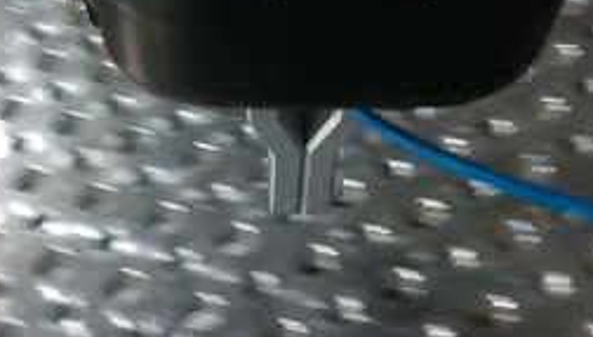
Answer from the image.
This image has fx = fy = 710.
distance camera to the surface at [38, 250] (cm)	17.5
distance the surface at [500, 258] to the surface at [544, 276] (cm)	1.0
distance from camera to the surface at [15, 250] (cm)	17.6
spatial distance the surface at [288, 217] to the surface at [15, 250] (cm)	6.9
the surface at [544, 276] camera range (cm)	16.4
